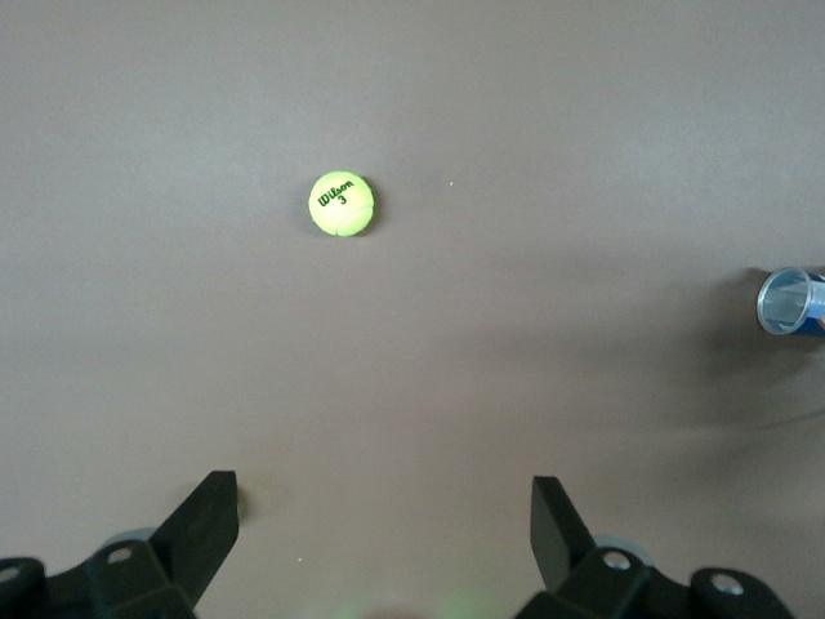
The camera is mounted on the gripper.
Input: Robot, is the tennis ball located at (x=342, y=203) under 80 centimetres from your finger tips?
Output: yes
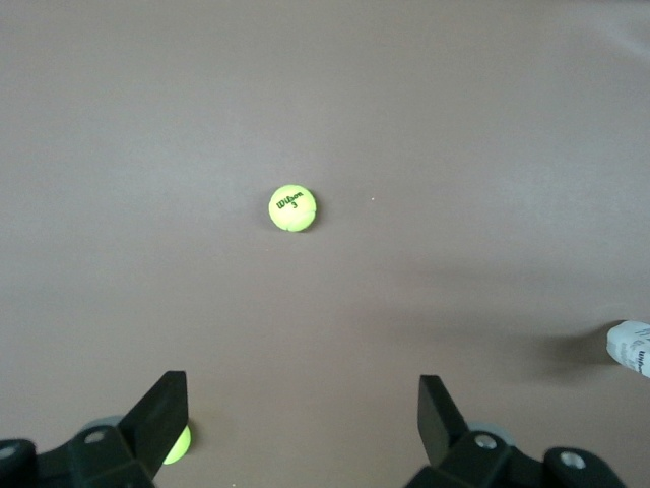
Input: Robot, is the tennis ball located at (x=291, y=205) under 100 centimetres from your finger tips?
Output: yes
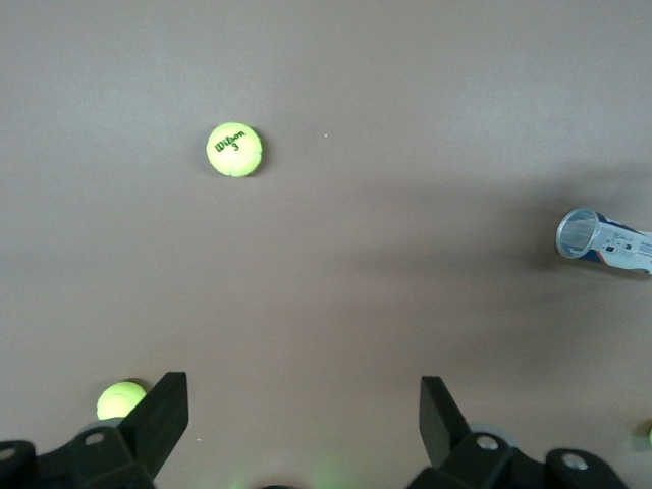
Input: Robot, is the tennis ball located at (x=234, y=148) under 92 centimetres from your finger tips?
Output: yes
